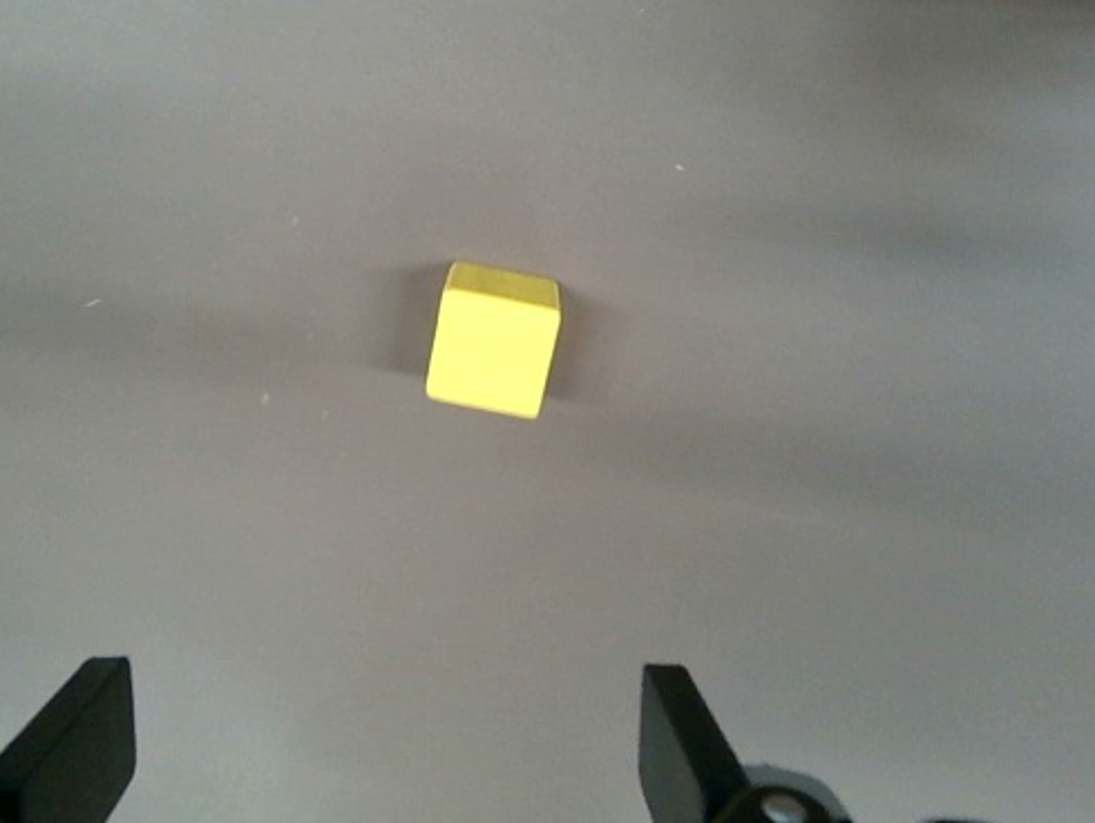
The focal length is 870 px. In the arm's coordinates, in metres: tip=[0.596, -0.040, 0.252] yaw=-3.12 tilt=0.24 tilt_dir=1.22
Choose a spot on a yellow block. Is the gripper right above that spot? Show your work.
Yellow block: pixel (497, 341)
Going straight down, the gripper lands at: (465, 341)
Error right in the picture ≈ 0.014 m
Error up in the picture ≈ 0.001 m
Picture right, in the arm's axes = (cos(yaw), sin(yaw)) = (cos(-3.12), sin(-3.12)) = (-1.000, -0.022)
Picture up, in the arm's axes = (-sin(yaw), cos(yaw)) = (0.022, -1.000)
Move = error right × picture right + error up × picture up = 0.014 × (-1.000, -0.022) + 0.001 × (0.022, -1.000) = (-0.014, -0.001) m
New position = tip + move = (0.596, -0.040) + (-0.014, -0.001) = (0.582, -0.041) m
Length of the move = √((-0.014)² + (-0.001)²) = 0.014 m
Lined up (within 0.02 m)? 0.014 < 0.02, so yes
